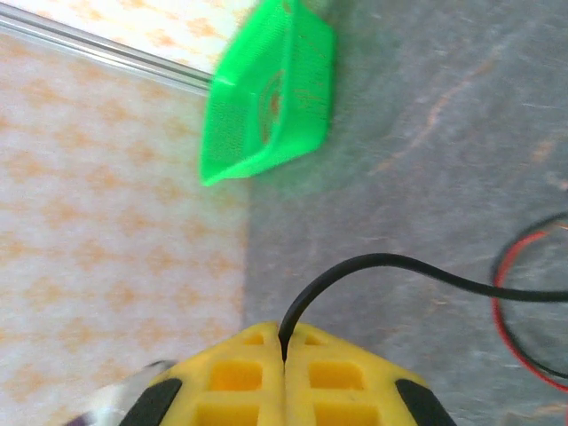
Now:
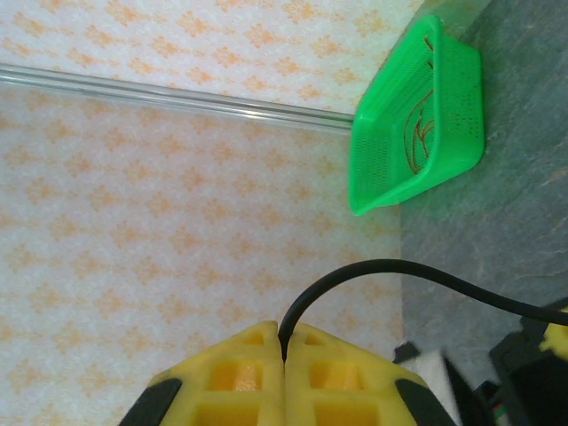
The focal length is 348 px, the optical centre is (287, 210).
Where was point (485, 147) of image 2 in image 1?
[329, 130]
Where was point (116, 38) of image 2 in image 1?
out of view
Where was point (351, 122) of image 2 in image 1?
[209, 82]
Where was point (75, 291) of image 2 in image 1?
out of view
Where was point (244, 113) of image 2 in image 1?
[75, 47]
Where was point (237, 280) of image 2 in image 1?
[54, 253]
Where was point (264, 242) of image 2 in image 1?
[94, 209]
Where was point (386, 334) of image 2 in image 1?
[229, 308]
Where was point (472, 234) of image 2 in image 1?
[310, 215]
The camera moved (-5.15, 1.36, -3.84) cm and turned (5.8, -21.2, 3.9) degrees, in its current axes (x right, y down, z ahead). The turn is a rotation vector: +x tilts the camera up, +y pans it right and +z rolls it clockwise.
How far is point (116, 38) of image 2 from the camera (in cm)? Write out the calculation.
In image 1: out of view, so can't triangulate
Depth by eye ≈ 66.3 cm
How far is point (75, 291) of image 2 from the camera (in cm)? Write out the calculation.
In image 1: out of view, so can't triangulate
Depth by eye ≈ 69.0 cm
